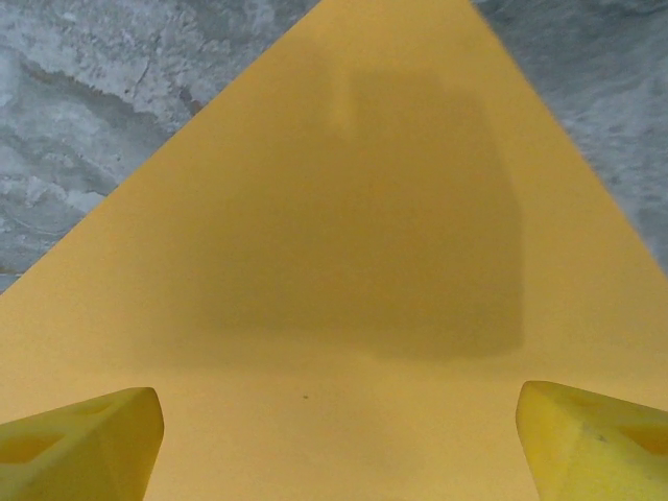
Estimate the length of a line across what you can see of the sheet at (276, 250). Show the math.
Physical span ~ 16.2 cm
Opposite edges: (51, 250), (646, 250)
Span in pixels = 646 - 51 = 595 px
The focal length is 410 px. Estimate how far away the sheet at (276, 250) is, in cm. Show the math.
Distance from the camera = focal length * physical span / span in pixels = 410 * 16.2 / 595 = 11.2 cm
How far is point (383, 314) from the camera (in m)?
0.113
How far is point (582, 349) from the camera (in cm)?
11.3
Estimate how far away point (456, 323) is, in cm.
11.3
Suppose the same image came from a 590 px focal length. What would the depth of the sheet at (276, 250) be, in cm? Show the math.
Distance from the camera = focal length * physical span / span in pixels = 590 * 16.2 / 595 = 16.1 cm
